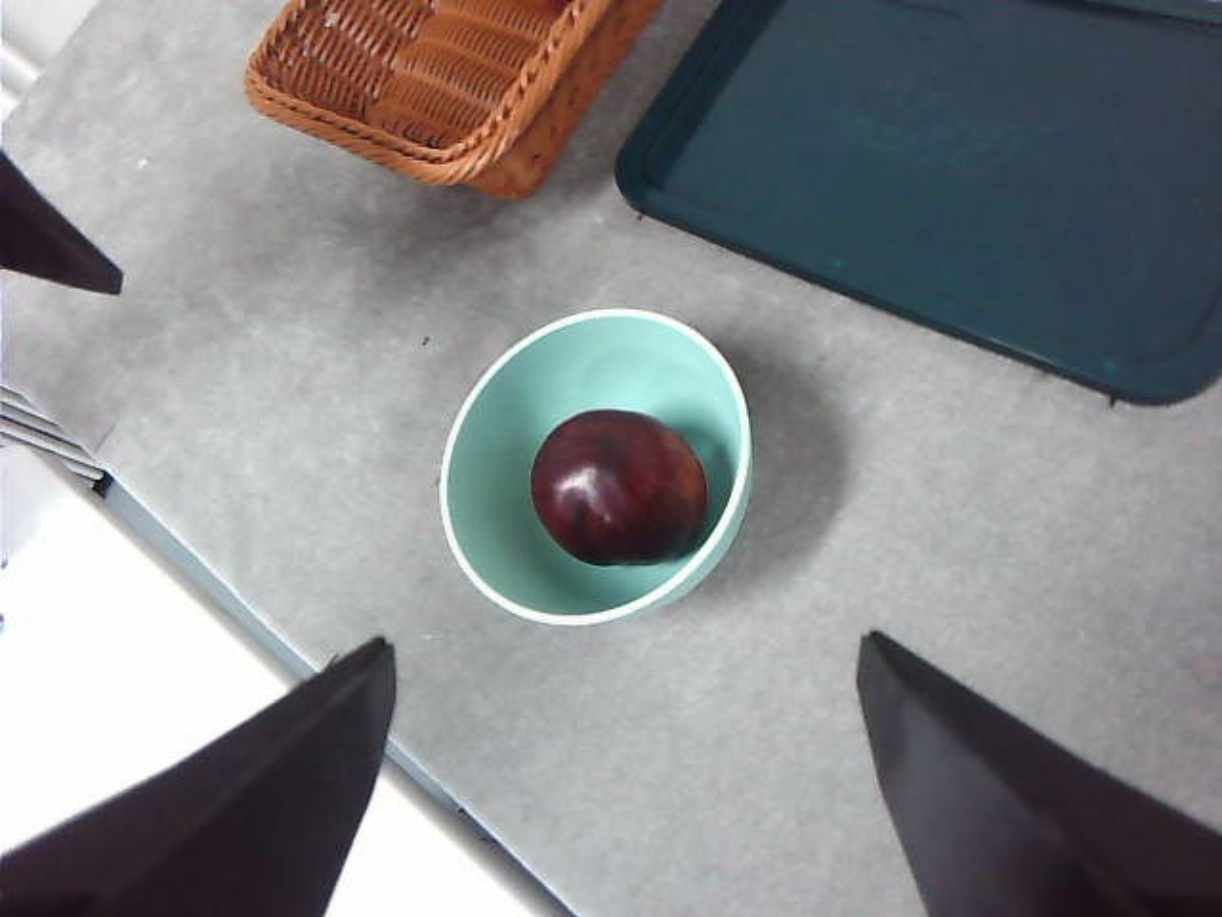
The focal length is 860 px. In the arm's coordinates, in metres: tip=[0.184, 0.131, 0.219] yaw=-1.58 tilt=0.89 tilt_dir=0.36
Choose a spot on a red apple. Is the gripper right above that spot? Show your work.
Red apple: pixel (617, 478)
Where the gripper would land: (862, 780)
Offset right in the image: about -0.062 m
Offset up in the image: about 0.092 m
Image right, in the arm's axes = (cos(yaw), sin(yaw)) = (cos(-1.58), sin(-1.58)) = (-0.009, -1.000)
Image up, in the arm's axes = (-sin(yaw), cos(yaw)) = (1.000, -0.009)
Move = offset right * image right + offset up * image up = -0.062 * (-0.009, -1.000) + 0.092 * (1.000, -0.009) = (0.093, 0.061) m
New position = tip + move = (0.184, 0.131) + (0.093, 0.061) = (0.277, 0.192) m
Length of the move = sqrt(0.093^2 + 0.061^2) = 0.111 m
Lined up (within 0.02 m)? 0.111 >= 0.02, so no
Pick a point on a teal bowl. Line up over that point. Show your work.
Teal bowl: pixel (608, 358)
Where the gripper would land: (862, 780)
Offset right in the image: about -0.075 m
Offset up in the image: about 0.155 m
Image right, in the arm's axes = (cos(yaw), sin(yaw)) = (cos(-1.58), sin(-1.58)) = (-0.009, -1.000)
Image up, in the arm's axes = (-sin(yaw), cos(yaw)) = (1.000, -0.009)
Move = offset right * image right + offset up * image up = -0.075 * (-0.009, -1.000) + 0.155 * (1.000, -0.009) = (0.156, 0.074) m
New position = tip + move = (0.184, 0.131) + (0.156, 0.074) = (0.340, 0.205) m
Length of the move = sqrt(0.156^2 + 0.074^2) = 0.173 m
Lined up before moving (within 0.02 m)? 0.173 >= 0.02, so no
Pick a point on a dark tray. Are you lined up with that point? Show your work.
Dark tray: pixel (995, 170)
Where the gripper would land: (862, 780)
Offset right in the image: about 0.077 m
Offset up in the image: about 0.224 m
Image right, in the arm's axes = (cos(yaw), sin(yaw)) = (cos(-1.58), sin(-1.58)) = (-0.009, -1.000)
Image up, in the arm's axes = (-sin(yaw), cos(yaw)) = (1.000, -0.009)
Move = offset right * image right + offset up * image up = 0.077 * (-0.009, -1.000) + 0.224 * (1.000, -0.009) = (0.223, -0.079) m
New position = tip + move = (0.184, 0.131) + (0.223, -0.079) = (0.407, 0.052) m
Length of the move = sqrt(0.223^2 + (-0.079)^2) = 0.237 m
Lined up (within 0.02 m)? 0.237 >= 0.02, so no
